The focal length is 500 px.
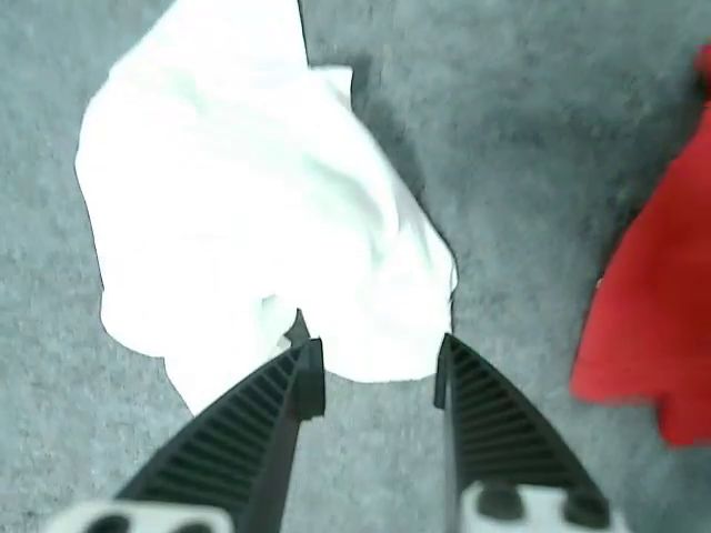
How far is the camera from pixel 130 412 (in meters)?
0.289

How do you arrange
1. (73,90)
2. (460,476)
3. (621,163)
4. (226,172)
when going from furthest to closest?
1. (73,90)
2. (621,163)
3. (226,172)
4. (460,476)

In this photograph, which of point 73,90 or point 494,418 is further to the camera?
point 73,90

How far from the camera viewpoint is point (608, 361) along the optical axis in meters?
0.246

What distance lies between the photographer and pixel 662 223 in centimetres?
23.7

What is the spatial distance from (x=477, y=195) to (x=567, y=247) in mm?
51

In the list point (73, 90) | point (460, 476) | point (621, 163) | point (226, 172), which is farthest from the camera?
point (73, 90)

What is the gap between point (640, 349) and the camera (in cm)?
24.3

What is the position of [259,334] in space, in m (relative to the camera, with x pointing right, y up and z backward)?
(-0.042, -0.030, -0.226)

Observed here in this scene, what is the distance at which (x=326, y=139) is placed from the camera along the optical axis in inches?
8.96

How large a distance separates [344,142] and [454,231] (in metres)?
0.073

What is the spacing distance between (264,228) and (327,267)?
1.21 inches

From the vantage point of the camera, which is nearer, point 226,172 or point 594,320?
point 226,172

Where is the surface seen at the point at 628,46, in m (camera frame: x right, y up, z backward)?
(0.129, 0.104, -0.236)

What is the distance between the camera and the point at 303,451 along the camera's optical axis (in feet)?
0.905

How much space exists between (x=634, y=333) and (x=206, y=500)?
0.747 ft

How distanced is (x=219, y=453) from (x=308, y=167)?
15.4cm

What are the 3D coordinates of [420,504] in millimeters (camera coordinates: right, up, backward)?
(36, -127, -269)

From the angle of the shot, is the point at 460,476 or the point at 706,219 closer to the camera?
the point at 460,476

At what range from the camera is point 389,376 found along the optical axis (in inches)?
10.12

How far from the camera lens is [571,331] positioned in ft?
0.824

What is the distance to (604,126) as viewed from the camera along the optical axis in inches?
9.46

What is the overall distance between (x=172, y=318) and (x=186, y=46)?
0.441ft
